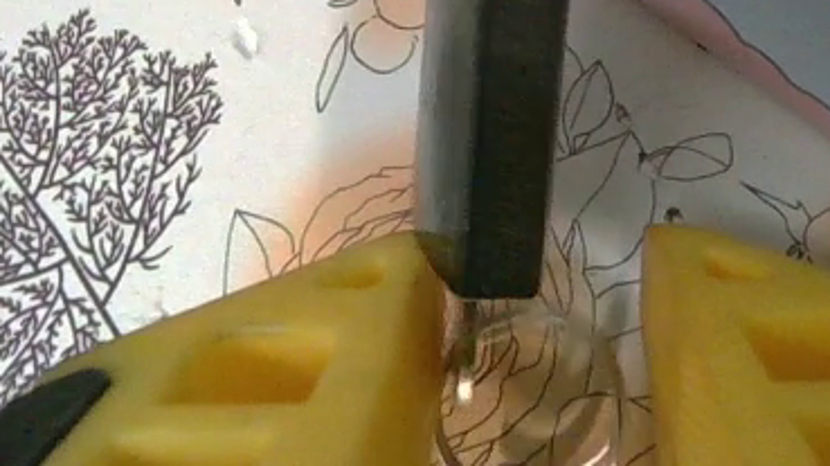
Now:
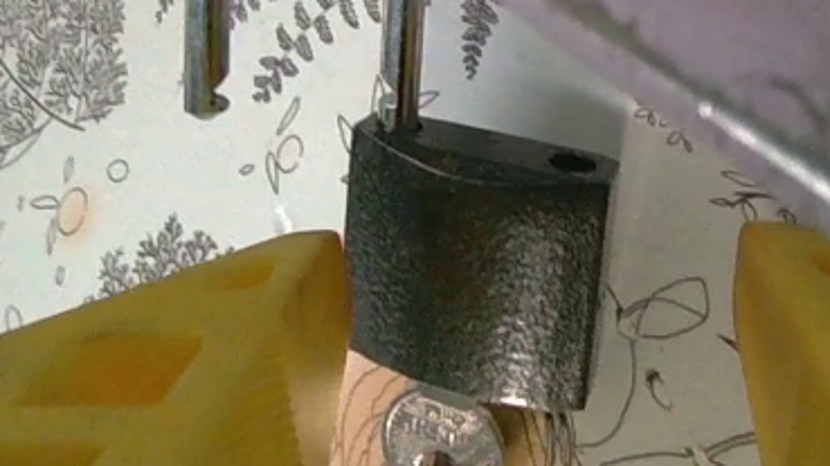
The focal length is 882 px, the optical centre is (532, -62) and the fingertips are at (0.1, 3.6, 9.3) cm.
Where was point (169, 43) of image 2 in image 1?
out of view
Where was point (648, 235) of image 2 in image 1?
[676, 94]
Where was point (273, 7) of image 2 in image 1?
out of view
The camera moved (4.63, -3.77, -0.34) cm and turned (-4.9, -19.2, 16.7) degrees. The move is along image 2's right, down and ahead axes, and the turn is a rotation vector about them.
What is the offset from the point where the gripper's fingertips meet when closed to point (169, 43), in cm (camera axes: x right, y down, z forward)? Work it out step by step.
Same point in image 1: out of view, so can't triangulate
Depth: about 17.4 cm
Right of the camera = (x - centre x) * depth / focal length = (169 - 532) * 17.4 / 882 = -7.2 cm
Down from the camera = (y - centre y) * depth / focal length = (43 - (-62)) * 17.4 / 882 = 2.1 cm
From the fingertips = (right, down, depth) - fingertips = (-7.2, 2.1, 17.4) - (0.1, 3.6, 9.3) = (-7.3, -1.5, 8.1) cm
Would closing now pinch that exact spot? no
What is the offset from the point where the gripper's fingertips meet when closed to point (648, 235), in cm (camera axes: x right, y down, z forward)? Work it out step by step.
Same point in image 1: (676, 94)
Lens distortion: small
Without the rotation = (676, 94) rotated by (4.9, 19.2, -16.7) degrees = (1037, -67)
Shift in x = 1037 - 648 = 389 px
Pixels from centre = 1037 - 532 = 505 px
Depth = (focal length * move right - pixels from centre * move ahead) / shift = (882 * 4.63 - 505 * (-0.34)) / 389 = (4083.66 - (-171.7)) / 389 = 4255.36 / 389 = 10.9 cm
Right of the camera = (x - centre x) * depth / focal length = (648 - 532) * 10.9 / 882 = 1.4 cm
Down from the camera = (y - centre y) * depth / focal length = (235 - (-62)) * 10.9 / 882 = 3.7 cm
From the fingertips = (right, down, depth) - fingertips = (1.4, 3.7, 10.9) - (0.1, 3.6, 9.3) = (1.3, 0.1, 1.6) cm
Would closing now pinch that exact spot? maybe
